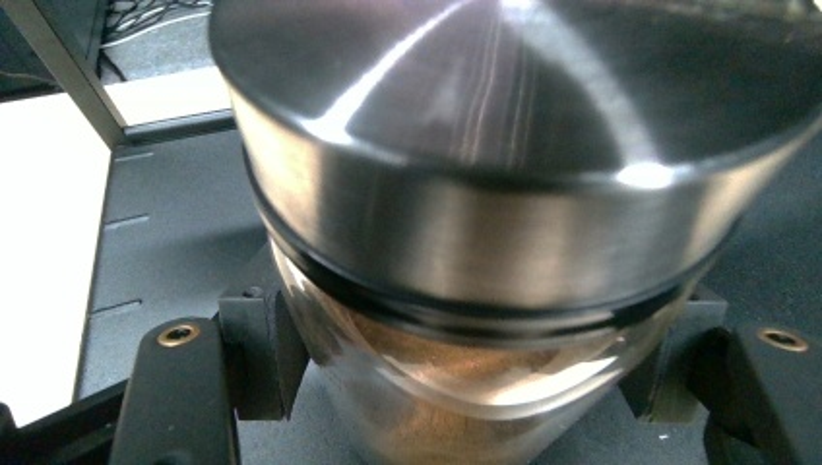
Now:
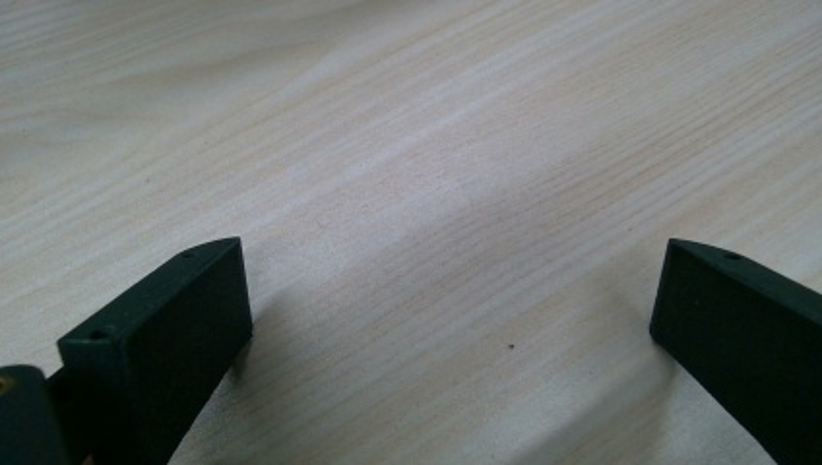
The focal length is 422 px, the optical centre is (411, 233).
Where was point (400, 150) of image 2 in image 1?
out of view
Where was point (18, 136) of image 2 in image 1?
out of view
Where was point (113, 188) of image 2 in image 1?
out of view
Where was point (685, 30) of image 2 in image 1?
out of view
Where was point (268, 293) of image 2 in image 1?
out of view
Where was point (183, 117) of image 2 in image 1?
out of view
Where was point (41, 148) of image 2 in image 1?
out of view
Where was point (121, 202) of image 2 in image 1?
out of view
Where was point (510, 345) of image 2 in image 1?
out of view
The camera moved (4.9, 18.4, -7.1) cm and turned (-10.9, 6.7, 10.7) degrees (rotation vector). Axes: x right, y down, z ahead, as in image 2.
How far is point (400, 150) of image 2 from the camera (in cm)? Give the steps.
Match in image 1: out of view, so can't triangulate
Depth ≈ 18.5 cm
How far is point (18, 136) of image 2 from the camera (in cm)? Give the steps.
Match in image 1: out of view, so can't triangulate
Depth ≈ 18.8 cm
